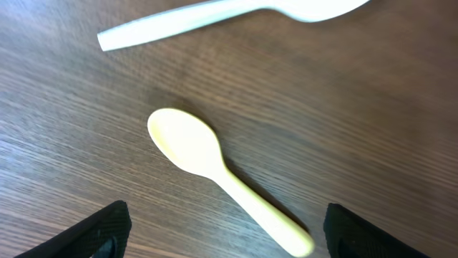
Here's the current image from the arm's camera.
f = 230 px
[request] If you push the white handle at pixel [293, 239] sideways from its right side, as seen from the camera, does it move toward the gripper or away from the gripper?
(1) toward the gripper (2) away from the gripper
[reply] (1) toward the gripper
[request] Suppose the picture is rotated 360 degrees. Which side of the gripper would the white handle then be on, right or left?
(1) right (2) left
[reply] (1) right
